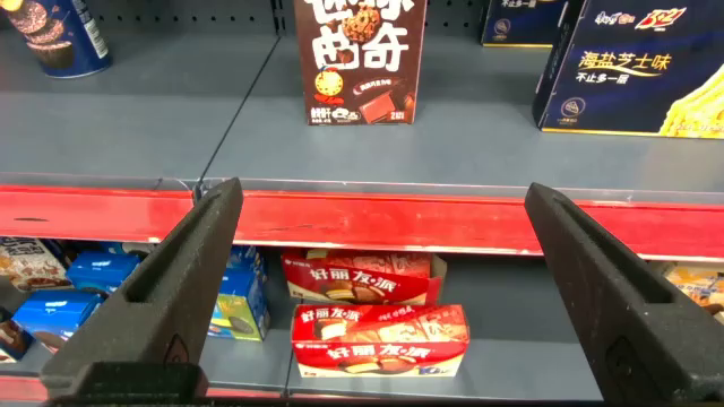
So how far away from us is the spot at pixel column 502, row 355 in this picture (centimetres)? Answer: 58.5 centimetres
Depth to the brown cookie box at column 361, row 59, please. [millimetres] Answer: 291 millimetres
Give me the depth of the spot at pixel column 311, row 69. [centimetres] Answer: 29.2 centimetres
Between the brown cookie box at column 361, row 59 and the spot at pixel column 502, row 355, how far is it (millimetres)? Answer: 509 millimetres
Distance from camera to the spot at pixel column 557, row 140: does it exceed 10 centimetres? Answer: yes
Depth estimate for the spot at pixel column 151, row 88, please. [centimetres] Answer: 36.9 centimetres
